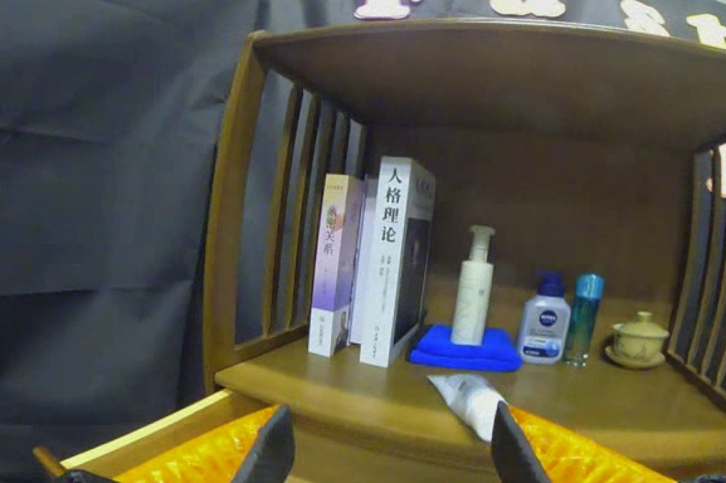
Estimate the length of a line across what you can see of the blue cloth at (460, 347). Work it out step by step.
Real size: about 12.5 cm
Opposite edges: (415, 344), (517, 351)
Size in the image = sqrt((517 - 415)^2 + (351 - 344)^2) = 102 px
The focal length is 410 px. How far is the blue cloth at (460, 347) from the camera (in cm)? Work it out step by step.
Depth = focal length * real size / size in the image = 410 * 12.5 / 102 = 50.2 cm
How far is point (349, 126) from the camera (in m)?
0.583
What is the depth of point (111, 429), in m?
0.677
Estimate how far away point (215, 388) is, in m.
0.362
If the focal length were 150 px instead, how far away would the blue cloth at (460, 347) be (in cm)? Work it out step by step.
Depth = focal length * real size / size in the image = 150 * 12.5 / 102 = 18.4 cm
